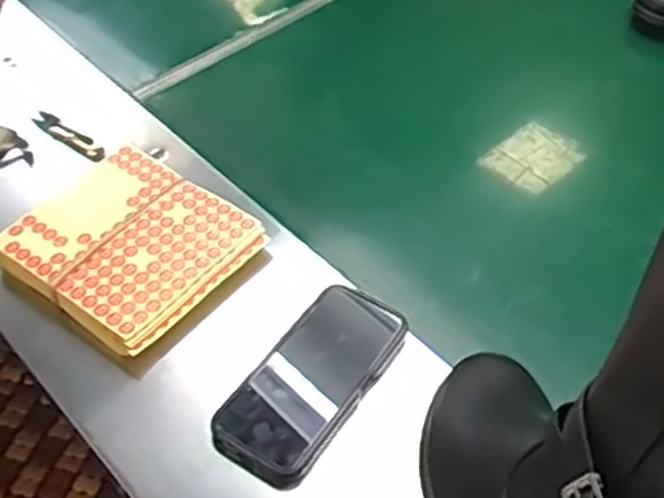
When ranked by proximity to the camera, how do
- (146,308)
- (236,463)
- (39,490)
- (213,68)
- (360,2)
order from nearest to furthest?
(236,463), (146,308), (39,490), (213,68), (360,2)

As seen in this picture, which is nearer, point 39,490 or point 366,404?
point 366,404

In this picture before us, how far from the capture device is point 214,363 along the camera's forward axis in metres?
0.635

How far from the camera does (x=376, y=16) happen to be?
1.058 m

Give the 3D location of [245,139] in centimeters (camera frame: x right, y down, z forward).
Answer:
(-10.7, -13.5, 100.7)

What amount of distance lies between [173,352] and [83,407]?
0.254 ft

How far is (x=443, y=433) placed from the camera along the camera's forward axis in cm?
45.8

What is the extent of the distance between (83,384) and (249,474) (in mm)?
156

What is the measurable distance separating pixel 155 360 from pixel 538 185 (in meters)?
0.422

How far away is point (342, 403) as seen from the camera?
616 mm

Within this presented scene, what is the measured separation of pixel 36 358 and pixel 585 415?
1.538 ft

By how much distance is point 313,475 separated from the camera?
1.926 ft

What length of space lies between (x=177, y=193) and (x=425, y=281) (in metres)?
0.236

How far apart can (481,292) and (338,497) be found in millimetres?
227

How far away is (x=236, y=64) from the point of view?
960 millimetres

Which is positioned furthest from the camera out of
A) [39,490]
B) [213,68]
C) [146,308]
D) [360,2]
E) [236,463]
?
[360,2]

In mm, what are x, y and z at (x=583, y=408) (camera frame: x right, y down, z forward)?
(112, 71, 357)

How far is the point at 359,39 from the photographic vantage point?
106.0 centimetres

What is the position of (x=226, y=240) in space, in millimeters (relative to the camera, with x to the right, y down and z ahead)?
(-91, -8, 704)

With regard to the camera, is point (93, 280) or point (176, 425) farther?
point (93, 280)

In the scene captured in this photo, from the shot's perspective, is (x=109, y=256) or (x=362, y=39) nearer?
(x=109, y=256)

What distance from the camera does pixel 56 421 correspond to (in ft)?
2.950

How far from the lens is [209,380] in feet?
2.052
